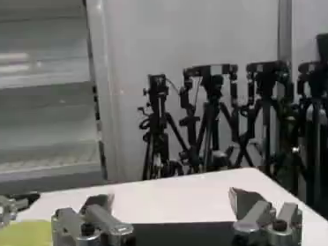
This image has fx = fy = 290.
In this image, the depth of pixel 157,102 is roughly 1.3 m.
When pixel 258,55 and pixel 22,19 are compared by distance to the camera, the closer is pixel 22,19.
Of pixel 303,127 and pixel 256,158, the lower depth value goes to pixel 303,127.
